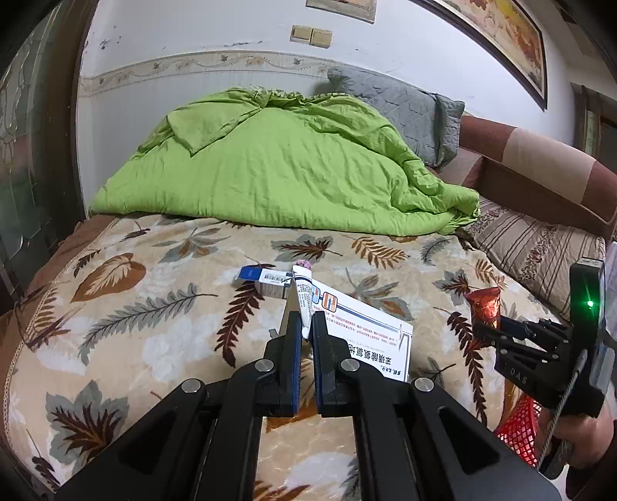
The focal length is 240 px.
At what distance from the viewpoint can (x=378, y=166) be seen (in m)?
0.743

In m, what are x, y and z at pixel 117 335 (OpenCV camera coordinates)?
(-0.264, 0.109, 0.237)

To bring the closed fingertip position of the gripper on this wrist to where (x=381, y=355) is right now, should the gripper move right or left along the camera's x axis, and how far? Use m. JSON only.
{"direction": "right", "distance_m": 0.054}

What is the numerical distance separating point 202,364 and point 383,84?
41.92 inches

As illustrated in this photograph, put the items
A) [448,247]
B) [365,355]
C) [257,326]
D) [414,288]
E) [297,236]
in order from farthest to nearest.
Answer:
1. [448,247]
2. [297,236]
3. [414,288]
4. [257,326]
5. [365,355]

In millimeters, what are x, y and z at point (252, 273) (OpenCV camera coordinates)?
(-87, 26, 370)

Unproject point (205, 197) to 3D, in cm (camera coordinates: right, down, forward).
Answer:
(-25.6, -15.0, 54.5)

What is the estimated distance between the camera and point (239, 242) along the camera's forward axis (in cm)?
50.2

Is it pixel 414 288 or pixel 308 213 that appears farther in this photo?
pixel 308 213

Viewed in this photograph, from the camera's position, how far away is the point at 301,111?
795 mm

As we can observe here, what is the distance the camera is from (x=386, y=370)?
152 mm

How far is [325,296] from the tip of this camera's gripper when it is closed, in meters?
0.026

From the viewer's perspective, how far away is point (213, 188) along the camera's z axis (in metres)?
0.553

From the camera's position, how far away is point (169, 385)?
0.205 m

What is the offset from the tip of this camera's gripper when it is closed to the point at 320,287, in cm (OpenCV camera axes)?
(0.9, -1.5, 2.2)

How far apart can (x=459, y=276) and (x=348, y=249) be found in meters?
0.300

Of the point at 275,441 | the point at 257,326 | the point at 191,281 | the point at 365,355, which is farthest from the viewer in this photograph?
the point at 191,281

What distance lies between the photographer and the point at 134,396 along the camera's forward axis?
17.6 cm

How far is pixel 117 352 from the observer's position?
21.5 cm

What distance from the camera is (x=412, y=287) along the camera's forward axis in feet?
1.438

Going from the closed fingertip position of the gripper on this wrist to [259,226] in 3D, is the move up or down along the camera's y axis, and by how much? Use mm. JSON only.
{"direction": "up", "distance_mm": 113}

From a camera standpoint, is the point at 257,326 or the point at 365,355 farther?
the point at 257,326

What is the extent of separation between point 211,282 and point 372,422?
0.358 meters

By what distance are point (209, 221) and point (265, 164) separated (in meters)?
0.215

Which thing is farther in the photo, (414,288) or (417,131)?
(417,131)

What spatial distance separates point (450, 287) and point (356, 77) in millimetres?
822

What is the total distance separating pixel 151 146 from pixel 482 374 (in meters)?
1.048
